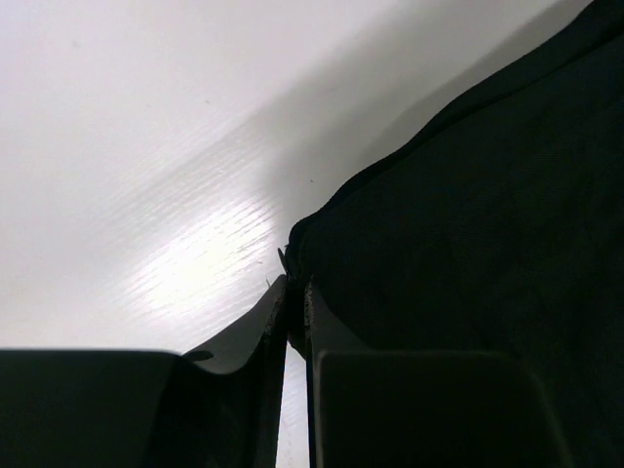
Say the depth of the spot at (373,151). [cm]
25.4
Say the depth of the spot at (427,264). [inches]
10.0
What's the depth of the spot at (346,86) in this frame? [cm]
24.7
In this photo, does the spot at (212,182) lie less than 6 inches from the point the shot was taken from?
No.
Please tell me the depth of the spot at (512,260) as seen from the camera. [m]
0.250
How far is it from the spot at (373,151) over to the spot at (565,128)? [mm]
121
